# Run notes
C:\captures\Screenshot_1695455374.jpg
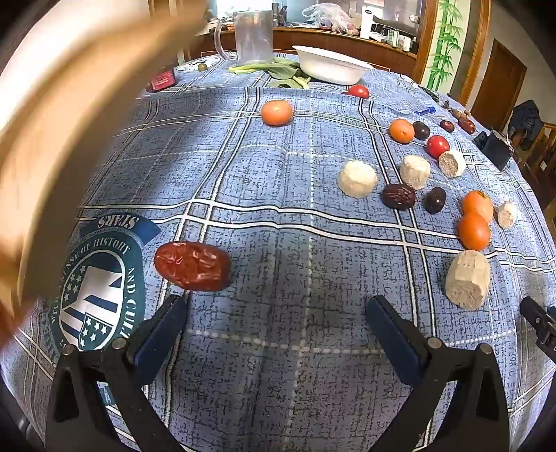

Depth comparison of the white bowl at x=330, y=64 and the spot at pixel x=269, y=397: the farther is the white bowl at x=330, y=64.
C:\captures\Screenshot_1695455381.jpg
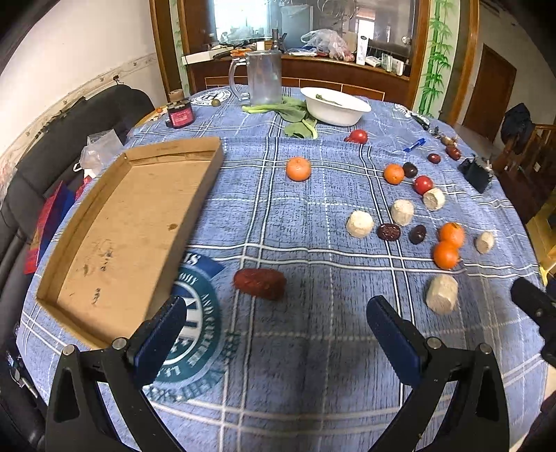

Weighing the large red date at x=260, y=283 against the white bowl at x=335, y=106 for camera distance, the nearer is the large red date.
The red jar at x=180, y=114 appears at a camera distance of 39 cm.
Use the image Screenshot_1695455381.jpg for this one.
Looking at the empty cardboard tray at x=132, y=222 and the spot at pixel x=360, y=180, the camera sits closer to the empty cardboard tray at x=132, y=222.
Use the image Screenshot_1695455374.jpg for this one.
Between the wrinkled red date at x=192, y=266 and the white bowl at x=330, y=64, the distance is 35 cm.
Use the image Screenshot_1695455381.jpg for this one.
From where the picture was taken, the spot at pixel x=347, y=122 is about 36 cm away.
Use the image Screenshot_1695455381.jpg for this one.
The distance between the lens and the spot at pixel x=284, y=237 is 22 cm.
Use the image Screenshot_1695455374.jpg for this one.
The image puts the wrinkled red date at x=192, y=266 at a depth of 10 cm.
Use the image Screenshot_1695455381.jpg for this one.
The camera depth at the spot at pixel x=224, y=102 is 49 cm.
